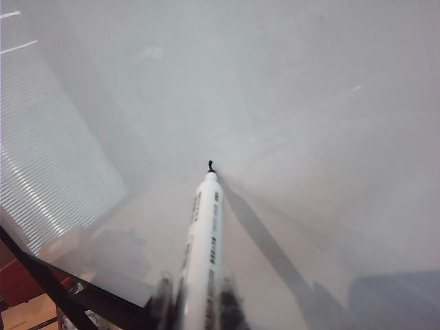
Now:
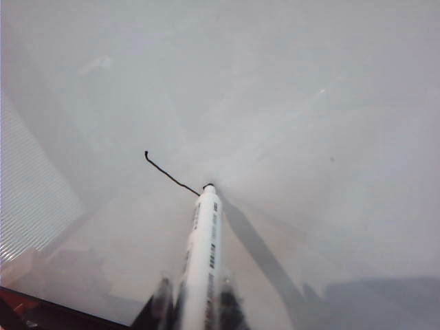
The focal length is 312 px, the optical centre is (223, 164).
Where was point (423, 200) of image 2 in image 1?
out of view
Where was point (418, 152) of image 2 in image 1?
out of view
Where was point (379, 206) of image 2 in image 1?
out of view
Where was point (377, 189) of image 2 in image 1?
out of view
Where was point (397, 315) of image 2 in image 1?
out of view
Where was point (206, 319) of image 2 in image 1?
on the gripper
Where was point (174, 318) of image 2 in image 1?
on the gripper
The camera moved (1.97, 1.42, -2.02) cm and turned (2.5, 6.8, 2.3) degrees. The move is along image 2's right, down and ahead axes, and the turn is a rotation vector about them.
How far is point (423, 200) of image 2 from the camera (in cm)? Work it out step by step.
Same point in image 1: out of view, so can't triangulate
Depth by eye ~ 12.8 cm
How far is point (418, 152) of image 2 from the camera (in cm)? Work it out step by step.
Same point in image 1: out of view, so can't triangulate
Depth by eye ~ 12.0 cm
